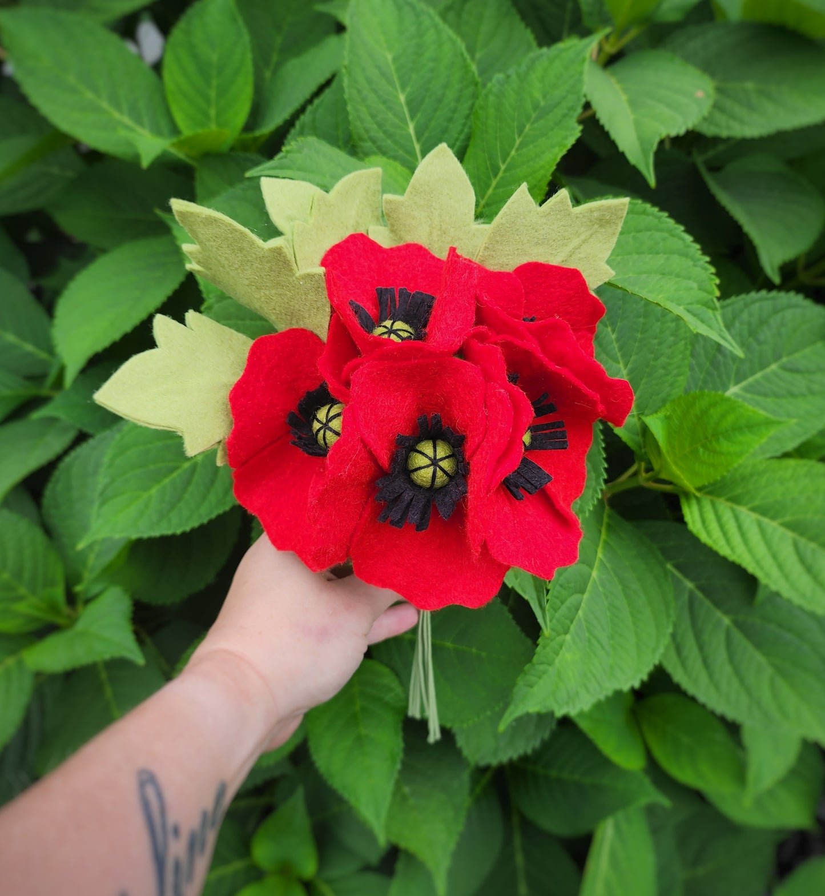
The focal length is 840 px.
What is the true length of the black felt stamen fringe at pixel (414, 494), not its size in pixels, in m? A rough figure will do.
0.05 m.
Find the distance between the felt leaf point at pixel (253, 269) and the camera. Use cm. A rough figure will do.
38 cm.
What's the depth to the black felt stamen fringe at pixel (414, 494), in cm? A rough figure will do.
36 cm.
